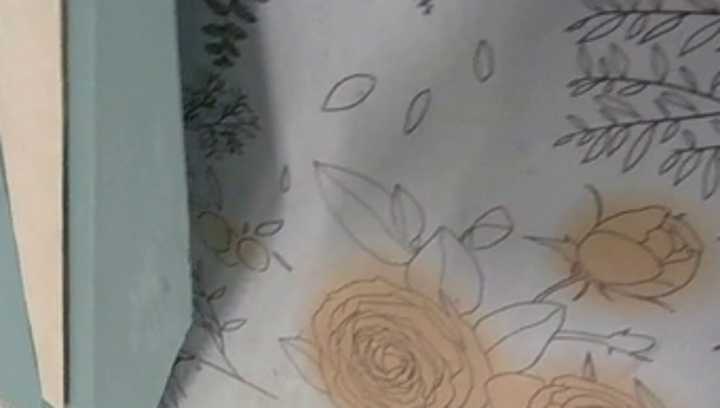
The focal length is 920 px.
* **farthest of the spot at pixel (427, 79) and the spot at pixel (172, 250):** The spot at pixel (172, 250)
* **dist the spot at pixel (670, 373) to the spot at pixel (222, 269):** 3.7 inches
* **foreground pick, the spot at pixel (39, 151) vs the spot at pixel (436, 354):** The spot at pixel (436, 354)
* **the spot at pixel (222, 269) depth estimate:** 8.0 inches
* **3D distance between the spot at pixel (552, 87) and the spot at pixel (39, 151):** 4.9 inches
